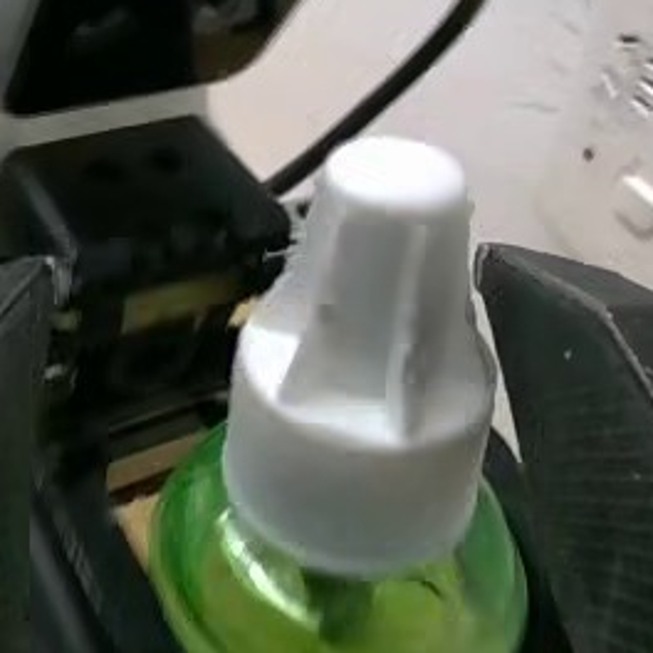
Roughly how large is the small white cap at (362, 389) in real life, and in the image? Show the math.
Actual size ≈ 4.1 cm
Opposite edges: (329, 573), (408, 142)
Apparent size = sqrt((408 - 329)^2 + (573 - 142)^2) = 438 px
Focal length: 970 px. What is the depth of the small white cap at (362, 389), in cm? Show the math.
Distance = focal length * actual size / apparent size = 970 * 4.1 / 438 = 9.1 cm
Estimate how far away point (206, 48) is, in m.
0.140
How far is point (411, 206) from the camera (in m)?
0.081
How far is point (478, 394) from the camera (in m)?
0.088
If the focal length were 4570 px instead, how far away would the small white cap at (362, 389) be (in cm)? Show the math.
Distance = focal length * actual size / apparent size = 4570 * 4.1 / 438 = 42.8 cm
